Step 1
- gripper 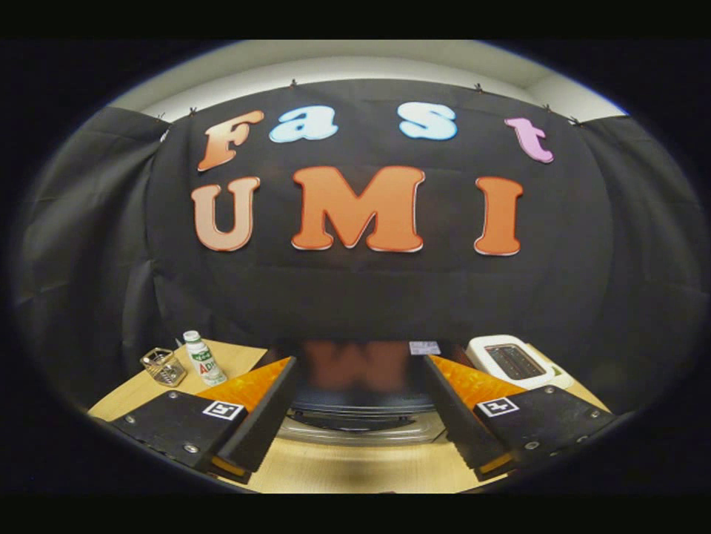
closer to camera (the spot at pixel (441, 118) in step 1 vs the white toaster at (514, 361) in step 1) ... The white toaster at (514, 361) in step 1
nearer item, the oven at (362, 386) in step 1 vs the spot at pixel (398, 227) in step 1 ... The oven at (362, 386) in step 1
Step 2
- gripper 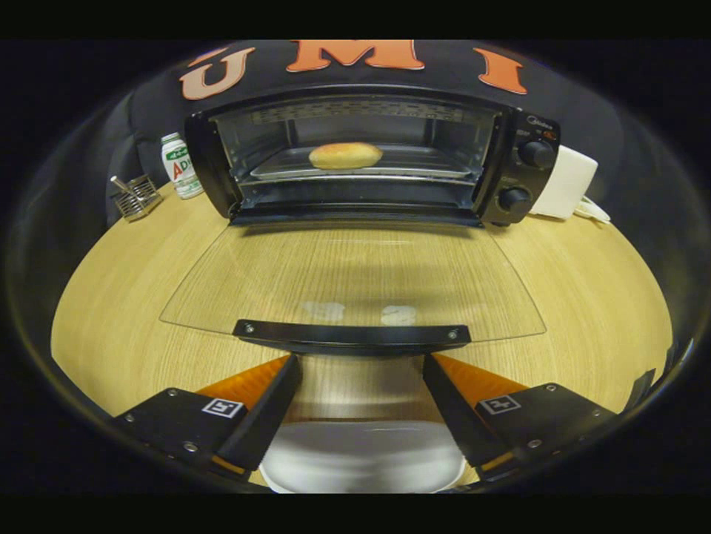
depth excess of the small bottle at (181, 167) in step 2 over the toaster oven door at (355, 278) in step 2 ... 0.121 metres
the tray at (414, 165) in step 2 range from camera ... 0.238 metres
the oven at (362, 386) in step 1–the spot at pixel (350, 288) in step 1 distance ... 0.457 metres
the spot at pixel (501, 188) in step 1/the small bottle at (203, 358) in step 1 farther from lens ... The spot at pixel (501, 188) in step 1
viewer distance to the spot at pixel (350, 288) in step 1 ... 0.762 metres
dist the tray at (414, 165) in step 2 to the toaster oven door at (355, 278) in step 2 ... 0.155 metres
